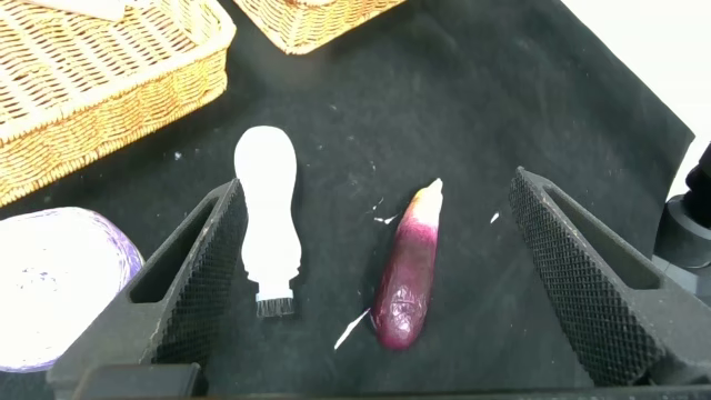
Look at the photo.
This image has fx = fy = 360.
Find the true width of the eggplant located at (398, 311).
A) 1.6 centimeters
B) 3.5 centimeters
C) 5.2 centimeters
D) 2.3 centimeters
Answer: B) 3.5 centimeters
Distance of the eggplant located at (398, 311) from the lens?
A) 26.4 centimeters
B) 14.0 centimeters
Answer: A) 26.4 centimeters
